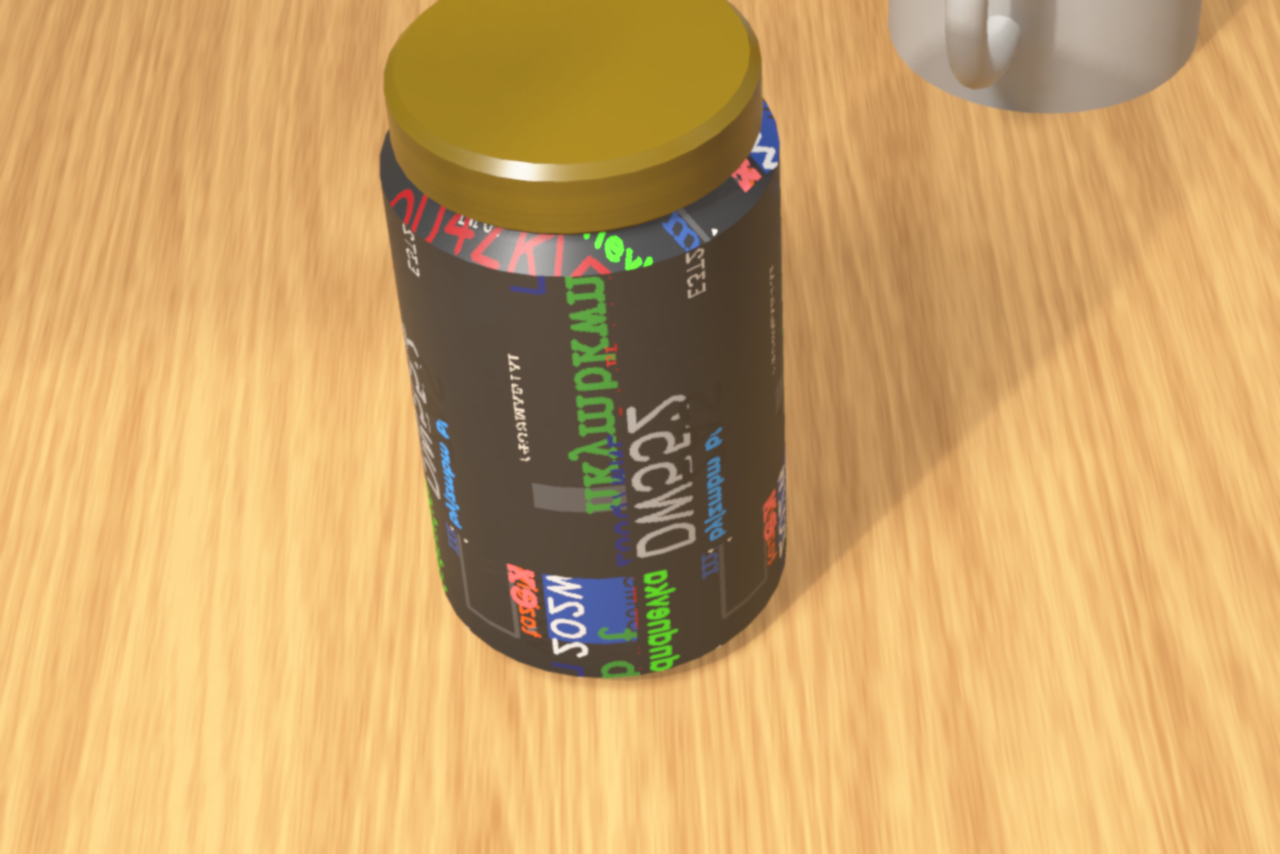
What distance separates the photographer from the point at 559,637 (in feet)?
1.644

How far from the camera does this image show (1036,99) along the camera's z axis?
643 millimetres

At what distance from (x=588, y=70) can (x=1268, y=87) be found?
263 millimetres

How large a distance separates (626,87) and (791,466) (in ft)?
0.449

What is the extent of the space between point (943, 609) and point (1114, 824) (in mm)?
62

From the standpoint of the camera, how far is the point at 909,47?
0.659 meters

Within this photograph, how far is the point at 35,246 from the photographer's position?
62.7cm

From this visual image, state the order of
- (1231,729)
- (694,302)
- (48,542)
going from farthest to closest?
(48,542) → (1231,729) → (694,302)

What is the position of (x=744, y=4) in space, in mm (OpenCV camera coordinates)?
(28, -112, 687)

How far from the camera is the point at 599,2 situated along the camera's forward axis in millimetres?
462

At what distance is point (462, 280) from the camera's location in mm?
446

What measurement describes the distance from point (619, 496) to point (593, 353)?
3.5 centimetres

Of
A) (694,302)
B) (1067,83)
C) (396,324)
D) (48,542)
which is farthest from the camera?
(1067,83)

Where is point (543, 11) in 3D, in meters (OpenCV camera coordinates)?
(-0.017, -0.074, 0.461)

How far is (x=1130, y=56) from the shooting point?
638mm

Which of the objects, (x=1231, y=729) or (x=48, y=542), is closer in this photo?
(x=1231, y=729)

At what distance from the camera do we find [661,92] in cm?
44.1

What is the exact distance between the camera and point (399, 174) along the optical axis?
0.456m

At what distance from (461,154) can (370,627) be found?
0.433ft

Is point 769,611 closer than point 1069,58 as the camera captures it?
Yes

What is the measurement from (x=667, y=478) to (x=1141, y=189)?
19.9cm

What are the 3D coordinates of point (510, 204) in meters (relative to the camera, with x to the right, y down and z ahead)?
(-0.022, -0.037, 0.433)

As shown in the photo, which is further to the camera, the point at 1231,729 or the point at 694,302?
the point at 1231,729
